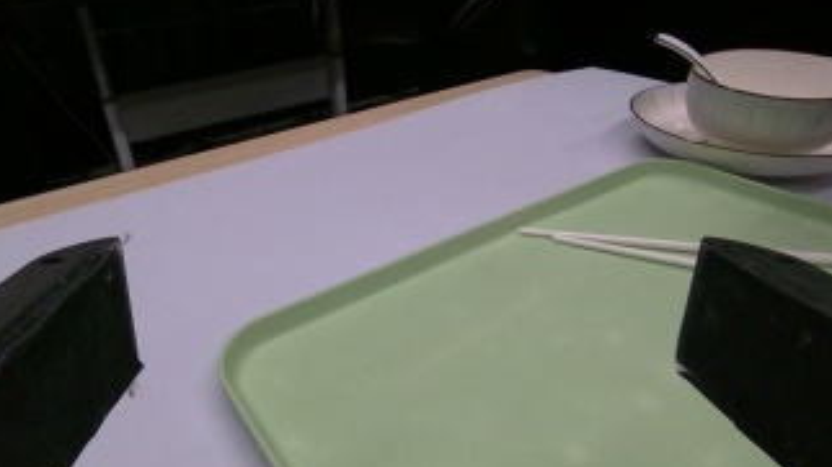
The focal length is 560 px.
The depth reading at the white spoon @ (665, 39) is 44.5 centimeters.
